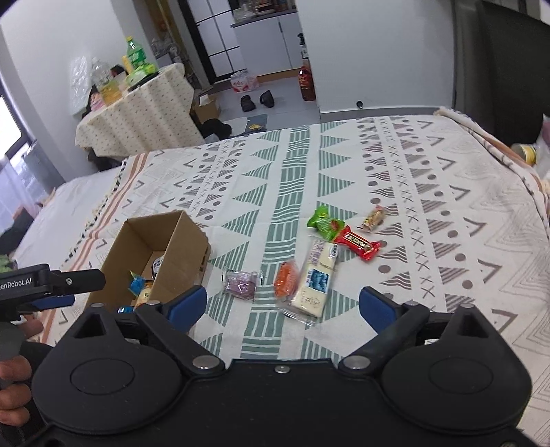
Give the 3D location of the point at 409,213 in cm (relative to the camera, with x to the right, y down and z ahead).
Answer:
(21.4, -2.1, 39.3)

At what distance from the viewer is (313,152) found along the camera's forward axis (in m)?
0.574

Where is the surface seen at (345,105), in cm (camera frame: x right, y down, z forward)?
(41.1, -78.5, 150.3)

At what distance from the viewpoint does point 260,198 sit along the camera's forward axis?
518mm

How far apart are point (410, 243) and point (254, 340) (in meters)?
0.267

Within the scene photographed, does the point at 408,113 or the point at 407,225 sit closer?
the point at 407,225

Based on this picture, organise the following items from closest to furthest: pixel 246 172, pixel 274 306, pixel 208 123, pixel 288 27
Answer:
pixel 274 306 → pixel 246 172 → pixel 208 123 → pixel 288 27

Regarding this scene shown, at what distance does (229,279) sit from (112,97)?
0.939 m

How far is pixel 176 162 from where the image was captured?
74.7 cm

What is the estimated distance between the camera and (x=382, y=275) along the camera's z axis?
33.5cm

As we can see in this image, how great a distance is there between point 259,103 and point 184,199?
1784 mm

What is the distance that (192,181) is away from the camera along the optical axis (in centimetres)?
65.1

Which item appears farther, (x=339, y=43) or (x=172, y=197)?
(x=339, y=43)

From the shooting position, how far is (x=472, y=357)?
4.7 cm

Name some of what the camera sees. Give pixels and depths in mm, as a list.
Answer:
- small gold candy (375, 217): 391 mm
- open cardboard box (186, 254): 360 mm
- purple packet (241, 284): 358 mm
- long white bar (315, 279): 329 mm
- green packet (323, 220): 398 mm
- dotted cloth (138, 113): 831 mm

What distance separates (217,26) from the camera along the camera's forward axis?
2411mm

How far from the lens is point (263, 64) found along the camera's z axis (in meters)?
2.378

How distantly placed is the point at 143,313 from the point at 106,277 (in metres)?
0.378
